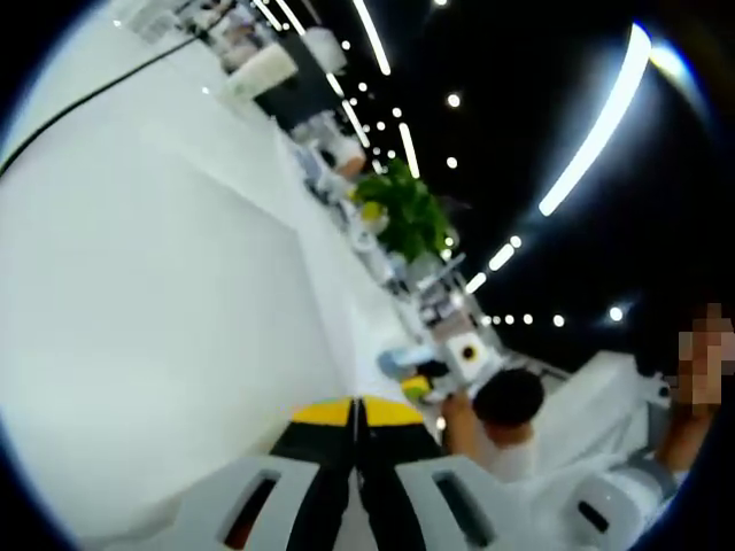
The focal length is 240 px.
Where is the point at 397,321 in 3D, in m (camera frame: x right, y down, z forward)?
(0.085, 0.091, 0.588)

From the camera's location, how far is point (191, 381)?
0.070 m

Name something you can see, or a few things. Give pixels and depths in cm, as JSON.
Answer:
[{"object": "green leafy plant", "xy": [408, 219], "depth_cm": 56.4}]

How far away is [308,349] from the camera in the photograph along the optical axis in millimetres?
163

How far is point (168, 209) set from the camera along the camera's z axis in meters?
0.098

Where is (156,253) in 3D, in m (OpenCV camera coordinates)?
(-0.094, -0.014, 0.081)

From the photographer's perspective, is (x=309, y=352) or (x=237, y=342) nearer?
(x=237, y=342)

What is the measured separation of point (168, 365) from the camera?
0.064 m

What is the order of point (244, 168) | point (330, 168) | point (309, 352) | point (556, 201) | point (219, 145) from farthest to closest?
1. point (556, 201)
2. point (330, 168)
3. point (244, 168)
4. point (219, 145)
5. point (309, 352)

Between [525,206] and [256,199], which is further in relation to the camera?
[525,206]

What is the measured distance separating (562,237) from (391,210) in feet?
10.174

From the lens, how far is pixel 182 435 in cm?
5.2

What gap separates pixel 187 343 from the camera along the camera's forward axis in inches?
3.06

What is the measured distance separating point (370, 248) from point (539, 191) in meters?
3.071

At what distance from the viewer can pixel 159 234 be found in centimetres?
8.6

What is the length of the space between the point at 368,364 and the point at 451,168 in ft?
15.897

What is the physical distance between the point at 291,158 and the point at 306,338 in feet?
1.732

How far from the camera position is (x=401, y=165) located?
0.591 metres
